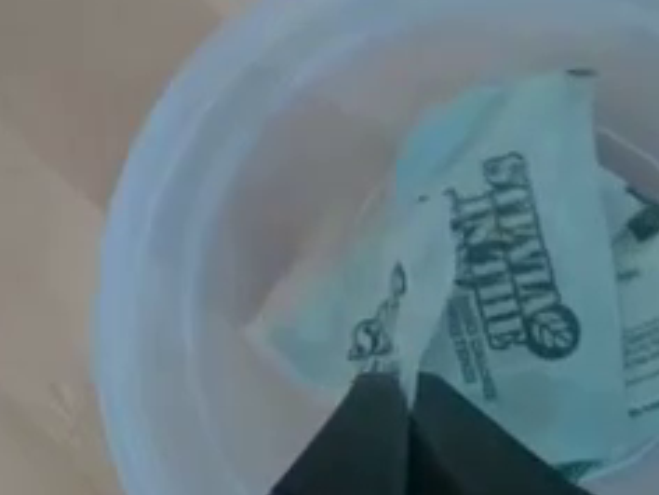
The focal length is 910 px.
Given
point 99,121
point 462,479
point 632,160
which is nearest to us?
point 462,479

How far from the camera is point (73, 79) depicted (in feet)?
0.60

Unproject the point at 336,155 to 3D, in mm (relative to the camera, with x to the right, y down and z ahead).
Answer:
(1, -17, 164)

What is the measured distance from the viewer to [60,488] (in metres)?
0.19

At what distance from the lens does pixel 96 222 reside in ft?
0.60

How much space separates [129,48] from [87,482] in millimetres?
89

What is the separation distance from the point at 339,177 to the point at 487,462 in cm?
9.4

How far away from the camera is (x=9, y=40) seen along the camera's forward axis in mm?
186

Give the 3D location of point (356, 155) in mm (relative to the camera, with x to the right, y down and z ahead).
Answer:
(5, -17, 164)

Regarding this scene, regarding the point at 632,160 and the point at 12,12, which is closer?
the point at 632,160

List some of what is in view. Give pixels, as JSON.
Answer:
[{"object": "packet", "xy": [515, 289]}]

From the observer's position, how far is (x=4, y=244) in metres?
0.19

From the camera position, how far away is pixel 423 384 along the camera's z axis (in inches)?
3.79

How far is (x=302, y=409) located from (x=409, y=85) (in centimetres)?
6.2

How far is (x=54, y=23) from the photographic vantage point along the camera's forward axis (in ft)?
0.60

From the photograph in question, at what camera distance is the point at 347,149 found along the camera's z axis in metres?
0.16

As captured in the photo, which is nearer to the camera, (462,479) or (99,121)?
(462,479)

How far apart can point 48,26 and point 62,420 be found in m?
0.08
